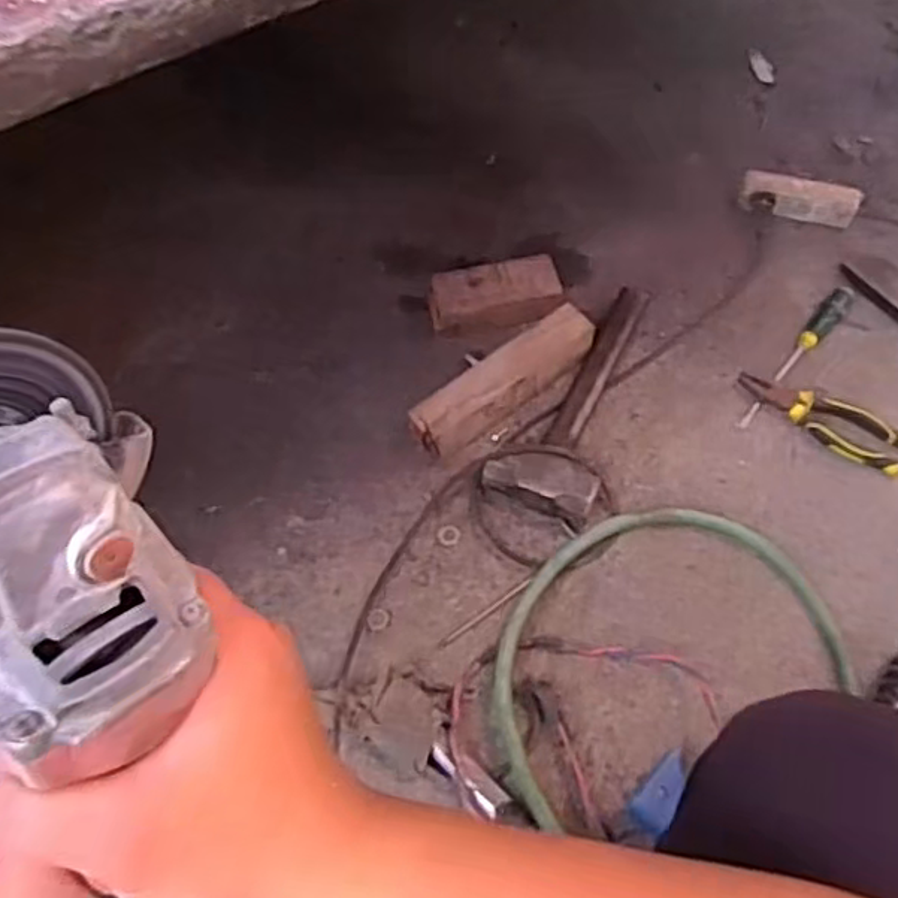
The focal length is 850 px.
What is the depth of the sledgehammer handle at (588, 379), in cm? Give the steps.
Edges: (636, 290), (557, 447)
True size across the view ≈ 20.4 cm
Size in the image = √((636 - 557)² + (447 - 290)²) = 176 px
Distance = focal length × true size / size in the image = 850 × 20.4 / 176 = 98.5 cm
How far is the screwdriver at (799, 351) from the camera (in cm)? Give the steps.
Edges: (854, 294), (738, 423)
True size across the view ≈ 20.7 cm
Size in the image = √((854 - 738)² + (423 - 294)²) = 173 px
Distance = focal length × true size / size in the image = 850 × 20.7 / 173 = 101.7 cm
